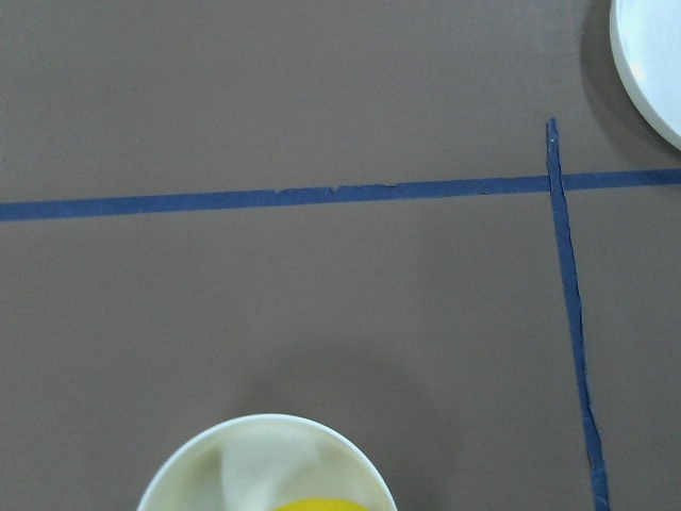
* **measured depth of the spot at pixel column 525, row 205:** 12 inches.
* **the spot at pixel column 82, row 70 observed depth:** 11 inches.
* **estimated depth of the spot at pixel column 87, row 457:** 10 inches.
